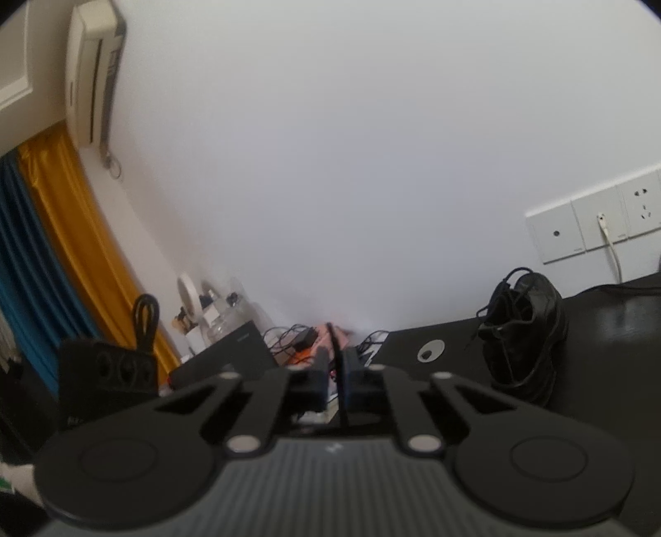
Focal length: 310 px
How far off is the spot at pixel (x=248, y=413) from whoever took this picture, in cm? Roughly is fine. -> Depth: 7 cm.
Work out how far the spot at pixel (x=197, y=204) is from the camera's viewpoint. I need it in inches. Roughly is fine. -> Somewhere near 37 in.
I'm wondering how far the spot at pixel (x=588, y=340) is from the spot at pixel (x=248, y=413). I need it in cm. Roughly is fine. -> Roughly 46 cm in a straight line.
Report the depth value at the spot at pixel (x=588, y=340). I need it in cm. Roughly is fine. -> That's 32 cm.
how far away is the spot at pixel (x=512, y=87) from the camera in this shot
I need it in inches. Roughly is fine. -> Maybe 12 in.
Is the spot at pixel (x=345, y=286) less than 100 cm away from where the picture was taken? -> Yes
